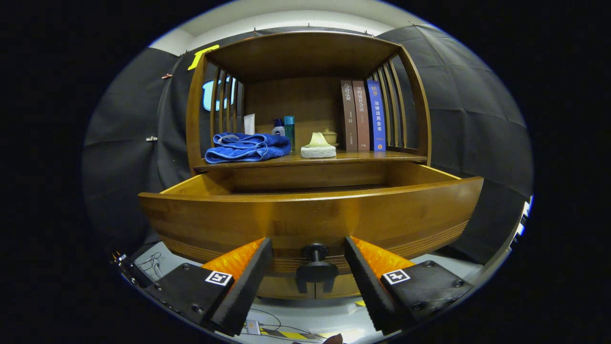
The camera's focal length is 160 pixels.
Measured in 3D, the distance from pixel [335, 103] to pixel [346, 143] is 25.7 centimeters.
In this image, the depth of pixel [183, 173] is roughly 90.1 centimeters.
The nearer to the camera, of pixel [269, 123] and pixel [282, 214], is pixel [282, 214].
